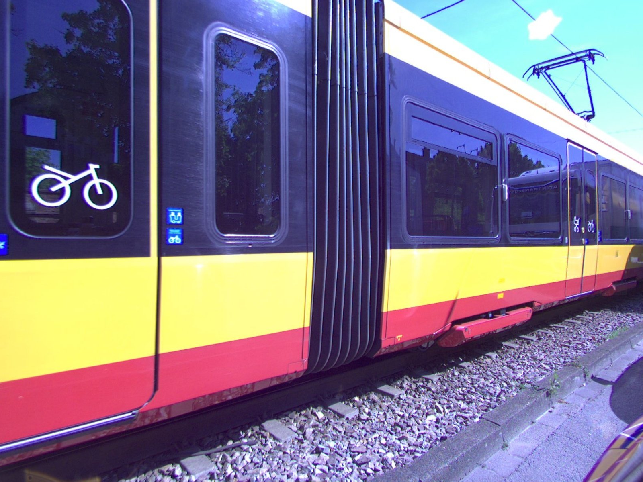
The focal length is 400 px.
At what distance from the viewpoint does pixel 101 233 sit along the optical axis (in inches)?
75.8

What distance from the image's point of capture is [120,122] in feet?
6.41

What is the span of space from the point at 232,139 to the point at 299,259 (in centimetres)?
89

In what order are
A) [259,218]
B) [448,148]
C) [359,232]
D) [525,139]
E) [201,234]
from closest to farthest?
[201,234], [259,218], [359,232], [448,148], [525,139]

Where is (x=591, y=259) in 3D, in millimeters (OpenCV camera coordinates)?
(4618, 305, 6943)

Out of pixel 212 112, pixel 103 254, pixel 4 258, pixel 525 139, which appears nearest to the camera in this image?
pixel 4 258

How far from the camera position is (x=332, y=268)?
9.57ft

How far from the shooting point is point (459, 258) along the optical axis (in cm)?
407

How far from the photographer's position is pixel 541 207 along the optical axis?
549 centimetres

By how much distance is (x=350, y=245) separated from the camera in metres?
3.02

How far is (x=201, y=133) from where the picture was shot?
7.74 ft

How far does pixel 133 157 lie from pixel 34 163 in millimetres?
423

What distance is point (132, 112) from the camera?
195 centimetres

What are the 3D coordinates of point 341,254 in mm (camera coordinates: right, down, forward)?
(145, 93, 2976)

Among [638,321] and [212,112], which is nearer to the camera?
[212,112]

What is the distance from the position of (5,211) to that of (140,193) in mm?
564

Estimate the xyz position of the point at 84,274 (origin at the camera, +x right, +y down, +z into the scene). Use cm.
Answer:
(-112, 15, 185)

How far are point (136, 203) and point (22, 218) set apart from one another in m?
0.47

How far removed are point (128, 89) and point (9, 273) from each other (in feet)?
3.21

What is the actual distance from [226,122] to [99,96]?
75 cm

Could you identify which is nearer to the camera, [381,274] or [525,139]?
[381,274]

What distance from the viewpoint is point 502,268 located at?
473 centimetres

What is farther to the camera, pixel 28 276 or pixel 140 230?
pixel 140 230
